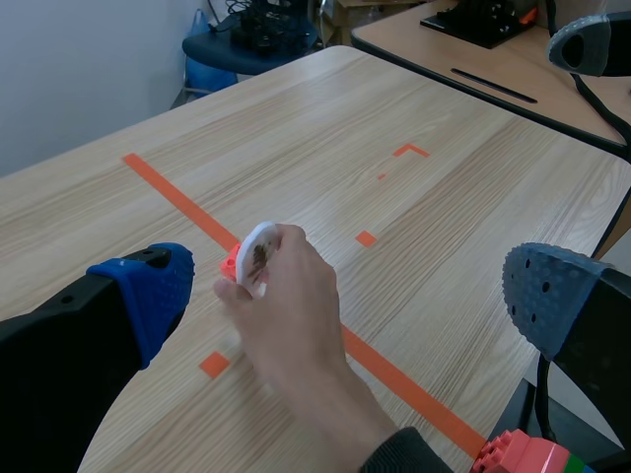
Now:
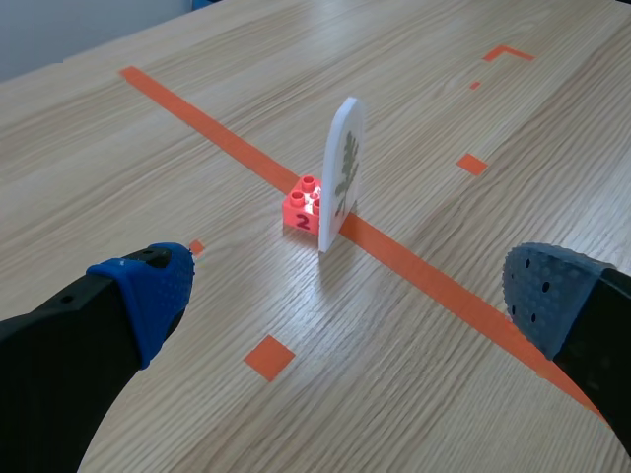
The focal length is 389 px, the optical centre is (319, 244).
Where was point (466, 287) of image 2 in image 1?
[344, 323]
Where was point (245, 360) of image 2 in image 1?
[198, 366]
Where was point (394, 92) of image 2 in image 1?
[323, 180]
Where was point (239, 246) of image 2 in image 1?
[201, 293]
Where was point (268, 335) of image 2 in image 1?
[215, 351]
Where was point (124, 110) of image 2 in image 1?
[126, 190]
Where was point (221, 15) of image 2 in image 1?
[202, 110]
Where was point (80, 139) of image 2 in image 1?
[94, 212]
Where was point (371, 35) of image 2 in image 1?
[313, 132]
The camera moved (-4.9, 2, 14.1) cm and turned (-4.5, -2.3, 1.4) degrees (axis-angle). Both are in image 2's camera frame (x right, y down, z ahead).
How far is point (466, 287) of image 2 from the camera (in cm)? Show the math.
In image 1: (344, 323)
Lens distortion: small
Without the rotation = (344, 323) rotated by (4.5, 2.3, -1.4) degrees = (361, 291)
Parallax in x = 361 − 466 = -105 px
Pixels from centre = 361 − 319 = 42 px
Depth = (focal length × move right − pixels from centre × move ahead) / parallax = (389 × (-4.9) − 42 × 14.1) / (-105) = (-1906.1 − 592.2) / (-105) = -2498.3 / (-105) = 23.8 cm
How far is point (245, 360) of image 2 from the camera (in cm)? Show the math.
In image 1: (198, 366)
Lens distortion: small
Without the rotation = (198, 366) rotated by (4.5, 2.3, -1.4) degrees = (220, 335)
Parallax in x = 220 − 245 = -25 px
Pixels from centre = 220 − 319 = -99 px
Depth = (focal length × move right − pixels from centre × move ahead) / parallax = (389 × (-4.9) − (-99) × 14.1) / (-25) = (-1906.1 − (-1395.9)) / (-25) = -510.2 / (-25) = 20.4 cm
